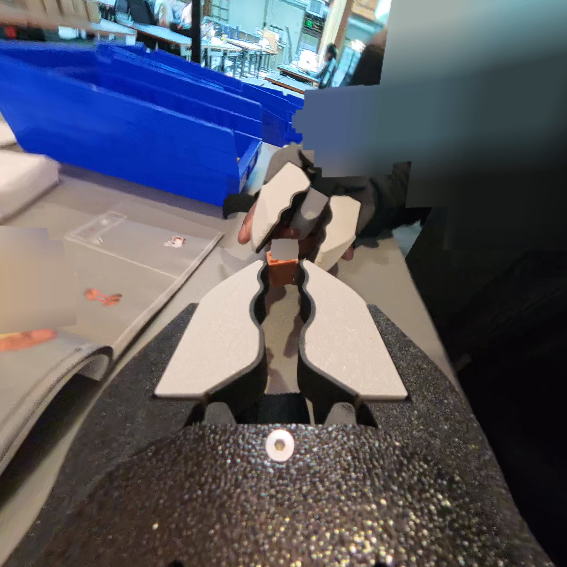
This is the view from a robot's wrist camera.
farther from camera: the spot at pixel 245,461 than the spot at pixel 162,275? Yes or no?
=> No.
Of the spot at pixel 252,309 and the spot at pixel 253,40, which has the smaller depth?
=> spot at pixel 252,309
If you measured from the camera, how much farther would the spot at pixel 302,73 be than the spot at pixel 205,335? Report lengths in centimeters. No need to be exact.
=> 376
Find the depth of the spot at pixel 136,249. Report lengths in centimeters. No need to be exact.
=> 24
